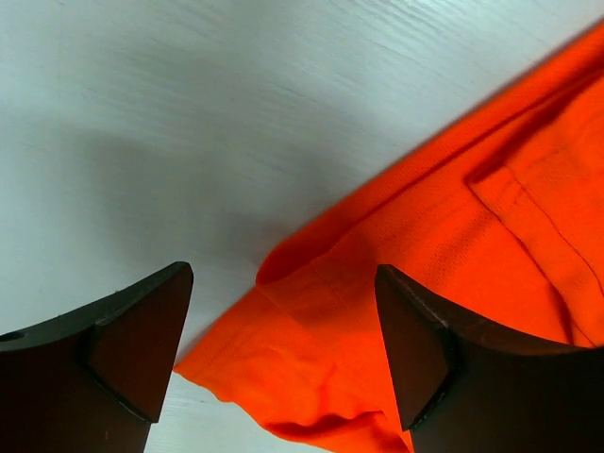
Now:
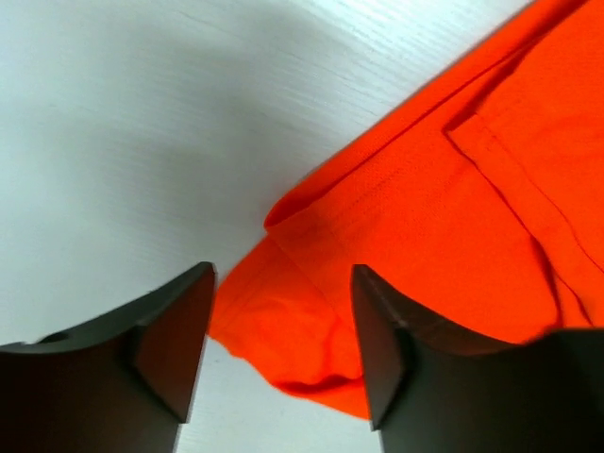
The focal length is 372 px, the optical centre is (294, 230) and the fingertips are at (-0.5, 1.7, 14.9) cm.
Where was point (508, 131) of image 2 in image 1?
[539, 183]
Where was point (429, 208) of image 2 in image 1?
[445, 261]
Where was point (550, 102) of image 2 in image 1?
[592, 152]
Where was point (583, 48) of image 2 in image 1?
out of view
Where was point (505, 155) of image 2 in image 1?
[534, 208]
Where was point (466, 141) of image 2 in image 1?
[491, 193]
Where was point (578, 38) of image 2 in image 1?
out of view
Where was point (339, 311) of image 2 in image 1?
[336, 360]
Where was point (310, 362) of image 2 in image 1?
[306, 406]
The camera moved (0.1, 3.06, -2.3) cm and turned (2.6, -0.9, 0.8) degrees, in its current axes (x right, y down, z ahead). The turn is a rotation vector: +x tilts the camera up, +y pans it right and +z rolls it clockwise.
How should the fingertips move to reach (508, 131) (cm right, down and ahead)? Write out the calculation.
In image 1: (539, 183)
Lens distortion: small
Without the rotation = (539, 183) rotated by (-2.6, 0.9, -0.8) degrees = (546, 196)
Disparity in y = 196 - 131 = 65 px
Pixels from centre = 196 - 230 = -34 px
Depth = (focal length * move down - pixels from centre * move ahead) / disparity = (372 * 3.06 - (-34) * (-2.3)) / 65 = (1138.32 - 78.2) / 65 = 1060.12 / 65 = 16.3 cm
Right of the camera = (x - centre x) * depth / focal length = (508 - 294) * 16.3 / 372 = 9.4 cm
Down from the camera = (y - centre y) * depth / focal length = (131 - 230) * 16.3 / 372 = -4.3 cm
Offset = (right, down, depth) - fingertips = (9.4, -4.3, 16.3) - (-0.5, 1.7, 14.9) = (9.9, -6.0, 1.4) cm
Would the fingertips close on that exact spot? no
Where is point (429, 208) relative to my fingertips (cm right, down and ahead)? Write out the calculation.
In image 1: (445, 261)
Lens distortion: small
Without the rotation = (445, 261) rotated by (-2.6, 0.9, -0.8) degrees = (453, 276)
Disparity in y = 276 - 208 = 68 px
Pixels from centre = 276 - 230 = 46 px
Depth = (focal length * move down - pixels from centre * move ahead) / disparity = (372 * 3.06 - 46 * (-2.3)) / 68 = (1138.32 - (-105.8)) / 68 = 1244.12 / 68 = 18.3 cm
Right of the camera = (x - centre x) * depth / focal length = (429 - 294) * 18.3 / 372 = 6.6 cm
Down from the camera = (y - centre y) * depth / focal length = (208 - 230) * 18.3 / 372 = -1.1 cm
Offset = (right, down, depth) - fingertips = (6.6, -1.1, 18.3) - (-0.5, 1.7, 14.9) = (7.1, -2.8, 3.4) cm
Would the fingertips close on that exact spot? no
